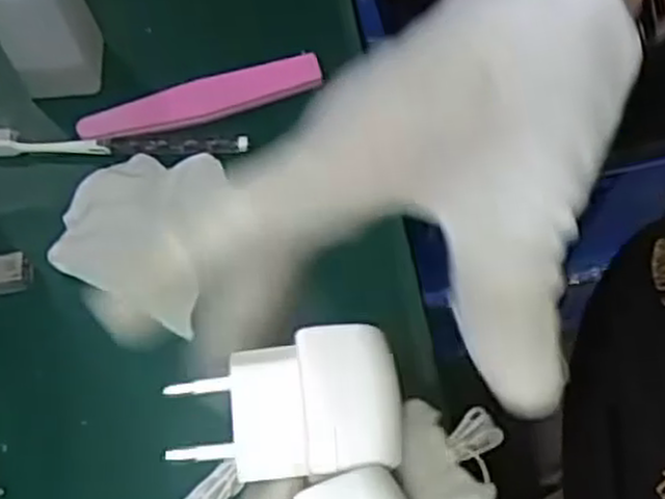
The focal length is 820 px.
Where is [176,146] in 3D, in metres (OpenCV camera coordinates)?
(-0.110, -0.072, 0.579)

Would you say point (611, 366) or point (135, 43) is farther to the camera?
point (135, 43)

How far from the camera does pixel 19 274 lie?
0.539m

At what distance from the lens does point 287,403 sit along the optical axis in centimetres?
22.1

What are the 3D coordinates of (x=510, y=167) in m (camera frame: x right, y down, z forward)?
(0.045, -0.020, 0.205)

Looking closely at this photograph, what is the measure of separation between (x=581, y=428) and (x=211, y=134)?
323mm

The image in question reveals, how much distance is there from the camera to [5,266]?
53.8cm

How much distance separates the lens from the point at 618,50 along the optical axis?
0.219 m

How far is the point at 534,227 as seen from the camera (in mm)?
207

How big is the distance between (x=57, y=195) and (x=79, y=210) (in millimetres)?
42

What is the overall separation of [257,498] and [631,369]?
25.4 centimetres

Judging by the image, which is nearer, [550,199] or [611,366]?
[550,199]

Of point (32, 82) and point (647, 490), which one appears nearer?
point (647, 490)

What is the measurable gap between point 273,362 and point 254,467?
28 millimetres

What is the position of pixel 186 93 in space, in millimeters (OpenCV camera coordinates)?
(-104, -112, 590)

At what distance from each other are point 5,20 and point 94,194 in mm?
126

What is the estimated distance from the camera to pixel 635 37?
0.222 m

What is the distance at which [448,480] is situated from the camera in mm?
221

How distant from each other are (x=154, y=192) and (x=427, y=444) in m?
0.376

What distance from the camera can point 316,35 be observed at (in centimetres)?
63.1

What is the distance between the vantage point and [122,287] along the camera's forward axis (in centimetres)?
55.5

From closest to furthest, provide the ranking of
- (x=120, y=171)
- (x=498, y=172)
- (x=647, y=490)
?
(x=498, y=172) < (x=647, y=490) < (x=120, y=171)

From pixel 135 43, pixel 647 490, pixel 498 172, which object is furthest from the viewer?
pixel 135 43
